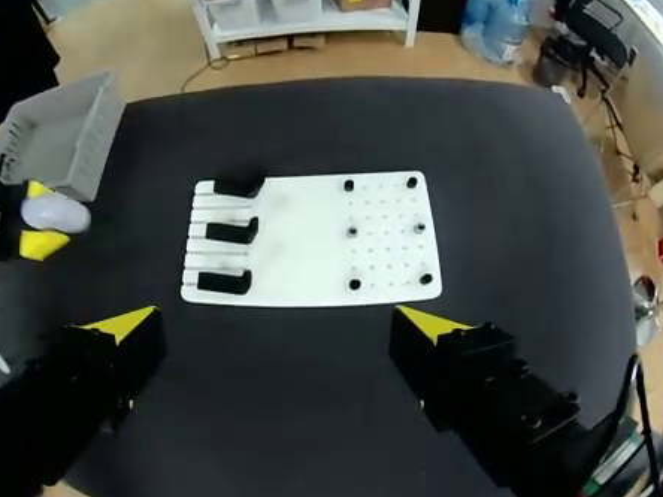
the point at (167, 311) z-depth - 338 millimetres
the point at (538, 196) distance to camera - 383 millimetres
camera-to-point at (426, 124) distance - 418 millimetres
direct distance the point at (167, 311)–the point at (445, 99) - 496 millimetres
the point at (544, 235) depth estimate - 365 millimetres
